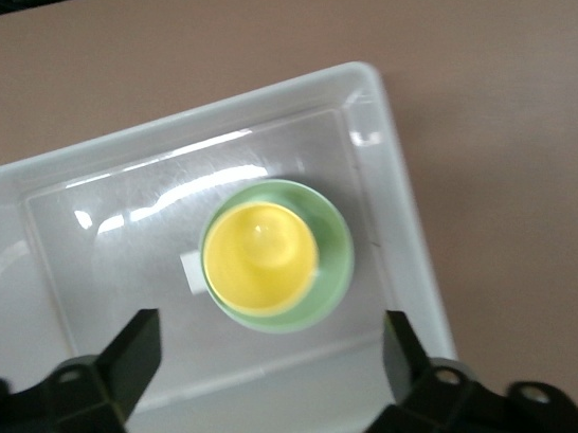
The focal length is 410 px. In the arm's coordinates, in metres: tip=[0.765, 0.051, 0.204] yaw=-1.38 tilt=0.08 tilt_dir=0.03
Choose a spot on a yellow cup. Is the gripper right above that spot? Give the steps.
Yellow cup: at (259, 250)
Going straight down, the gripper lands at: (281, 269)
Error right in the picture ~ -0.016 m
Error up in the picture ~ 0.012 m
Picture right, in the arm's axes = (cos(yaw), sin(yaw)) = (cos(-1.38), sin(-1.38)) = (0.190, -0.982)
Picture up, in the arm's axes = (-sin(yaw), cos(yaw)) = (0.982, 0.190)
Move = error right * picture right + error up * picture up = -0.016 * (0.190, -0.982) + 0.012 * (0.982, 0.190) = (0.009, 0.018) m
Goal = tip + move = (0.765, 0.051) + (0.009, 0.018) = (0.774, 0.069) m
Distance to move = sqrt(0.009**2 + 0.018**2) = 0.02012 m
Lined up (within 0.02 m)? 0.02012 >= 0.02, so no
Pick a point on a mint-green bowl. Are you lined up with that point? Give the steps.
Mint-green bowl: at (326, 221)
Going straight down, the gripper lands at: (281, 269)
Error right in the picture ~ 0.035 m
Error up in the picture ~ 0.030 m
Picture right, in the arm's axes = (cos(yaw), sin(yaw)) = (cos(-1.38), sin(-1.38)) = (0.190, -0.982)
Picture up, in the arm's axes = (-sin(yaw), cos(yaw)) = (0.982, 0.190)
Move = error right * picture right + error up * picture up = 0.035 * (0.190, -0.982) + 0.030 * (0.982, 0.190) = (0.036, -0.029) m
Goal = tip + move = (0.765, 0.051) + (0.036, -0.029) = (0.801, 0.022) m
Distance to move = sqrt(0.036**2 + (-0.029)**2) = 0.046 m
Lined up (within 0.02 m)? 0.046 >= 0.02, so no
